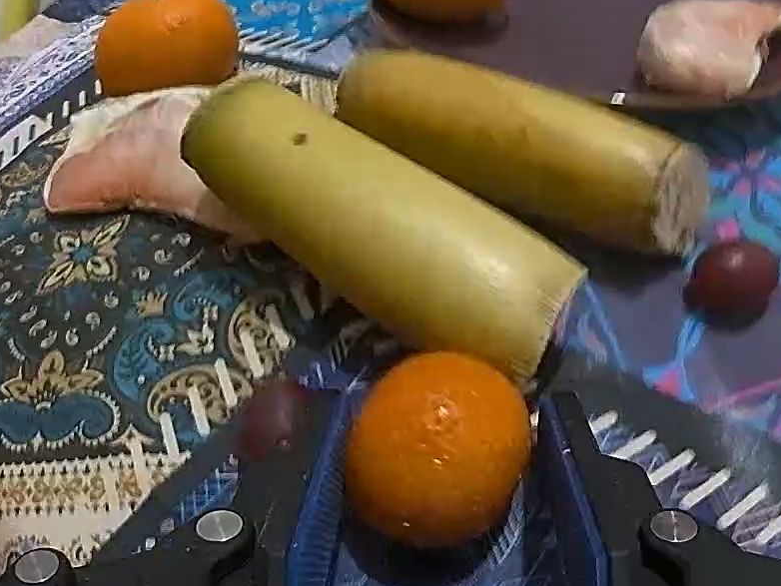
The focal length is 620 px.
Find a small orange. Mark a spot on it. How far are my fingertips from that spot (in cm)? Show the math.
Where the fingertips would meet: at (444, 432), depth ≈ 12.9 cm
Small orange: at (437, 444), depth ≈ 9.8 cm
Ahead = object depth - fingertip depth = 9.8 - 12.9 = -3.1 cm
Right of the fingertips ≈ -0.1 cm
Down from the fingertips ≈ -0.7 cm
Distance = √(ahead² + right² + down²) = √((-3.1)² + (-0.1)² + (-0.7)²) = 3.2 cm
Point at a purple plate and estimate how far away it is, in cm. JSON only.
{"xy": [570, 25], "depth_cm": 25.0}
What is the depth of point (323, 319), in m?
0.156
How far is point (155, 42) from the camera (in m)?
0.208
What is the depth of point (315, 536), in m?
0.081
